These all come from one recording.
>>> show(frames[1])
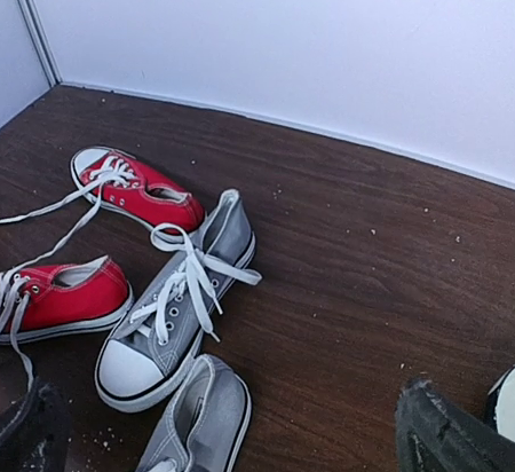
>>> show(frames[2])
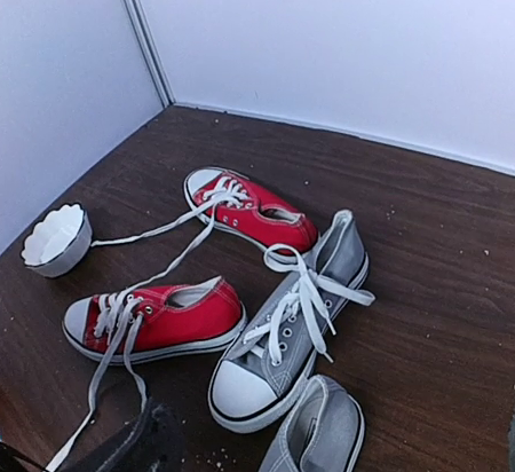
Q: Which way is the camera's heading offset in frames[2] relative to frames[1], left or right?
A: left
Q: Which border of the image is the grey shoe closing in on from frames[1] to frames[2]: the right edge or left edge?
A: right edge
